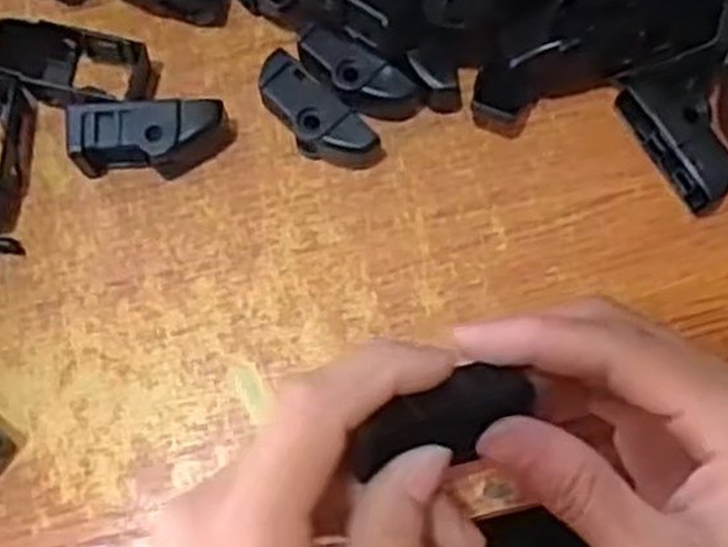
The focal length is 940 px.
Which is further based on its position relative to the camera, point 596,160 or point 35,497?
point 596,160

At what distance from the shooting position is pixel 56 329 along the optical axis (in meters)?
0.304

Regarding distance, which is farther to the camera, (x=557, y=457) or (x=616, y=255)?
(x=616, y=255)

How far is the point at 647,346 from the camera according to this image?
0.776 feet

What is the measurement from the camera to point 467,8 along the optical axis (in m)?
0.289

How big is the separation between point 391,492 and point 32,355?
0.139 m

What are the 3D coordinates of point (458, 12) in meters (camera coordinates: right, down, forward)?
(0.029, -0.079, 0.289)

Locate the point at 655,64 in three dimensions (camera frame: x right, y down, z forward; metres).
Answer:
(0.093, -0.066, 0.305)

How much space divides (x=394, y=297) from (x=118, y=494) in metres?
0.107

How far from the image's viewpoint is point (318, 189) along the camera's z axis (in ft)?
1.042

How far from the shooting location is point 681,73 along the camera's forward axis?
306 mm

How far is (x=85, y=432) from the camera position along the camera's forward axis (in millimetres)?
296

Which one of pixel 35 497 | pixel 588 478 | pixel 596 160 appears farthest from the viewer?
pixel 596 160

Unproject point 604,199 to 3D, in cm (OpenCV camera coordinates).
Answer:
(8.0, -2.5, 31.7)

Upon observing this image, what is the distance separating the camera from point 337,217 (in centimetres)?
31.5

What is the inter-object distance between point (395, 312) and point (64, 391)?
110mm

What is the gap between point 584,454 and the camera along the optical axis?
0.239 meters

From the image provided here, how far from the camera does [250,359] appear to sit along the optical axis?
30.4 cm

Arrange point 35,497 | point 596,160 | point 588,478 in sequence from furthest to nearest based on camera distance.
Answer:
point 596,160, point 35,497, point 588,478

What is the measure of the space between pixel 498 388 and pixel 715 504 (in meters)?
0.058

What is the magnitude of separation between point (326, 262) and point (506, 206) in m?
0.063

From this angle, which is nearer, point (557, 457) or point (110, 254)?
point (557, 457)
